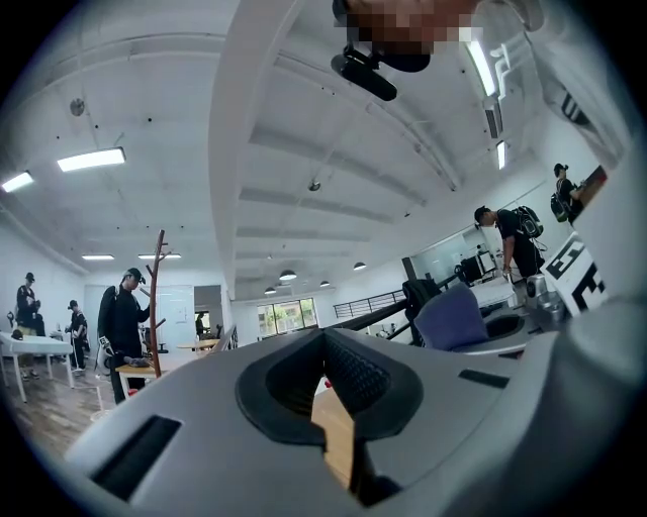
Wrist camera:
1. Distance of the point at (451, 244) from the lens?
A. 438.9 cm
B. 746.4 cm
A.
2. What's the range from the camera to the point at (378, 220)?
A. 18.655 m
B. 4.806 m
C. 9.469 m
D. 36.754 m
B.
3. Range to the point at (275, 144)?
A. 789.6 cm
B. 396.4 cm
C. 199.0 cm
C.
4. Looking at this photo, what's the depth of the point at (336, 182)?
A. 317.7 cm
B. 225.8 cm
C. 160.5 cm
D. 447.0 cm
A.
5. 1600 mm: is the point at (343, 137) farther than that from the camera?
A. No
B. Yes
B.
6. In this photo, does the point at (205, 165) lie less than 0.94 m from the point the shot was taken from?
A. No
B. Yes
A.
